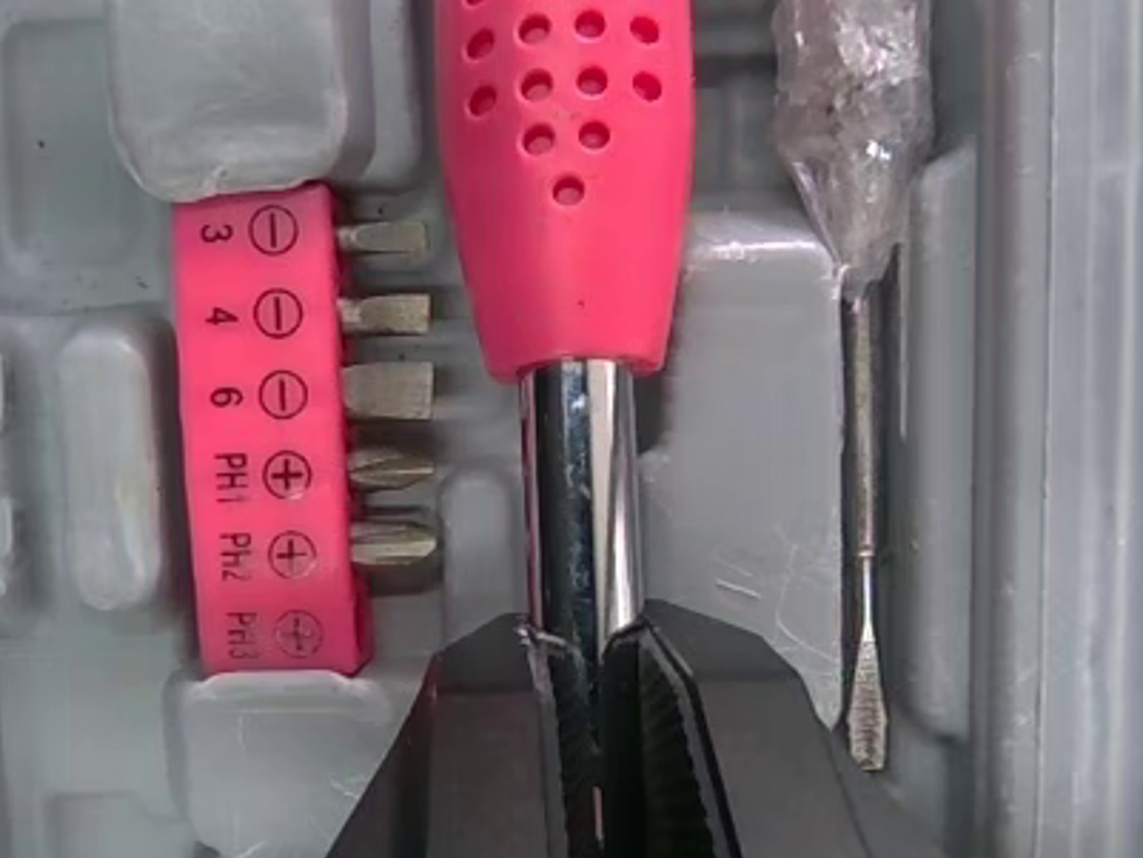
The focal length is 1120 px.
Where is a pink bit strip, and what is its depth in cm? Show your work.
Location: (266, 431)
Opposite edges: (247, 194), (287, 672)
Size in pixels = sqrt((287 - 247)^2 + (672 - 194)^2) = 480 px
Real size: about 4.7 cm
Depth = focal length * real size / size in pixels = 1120 * 4.7 / 480 = 11.0 cm
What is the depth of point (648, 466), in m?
0.108
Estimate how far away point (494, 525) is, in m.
0.114
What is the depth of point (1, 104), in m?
0.117
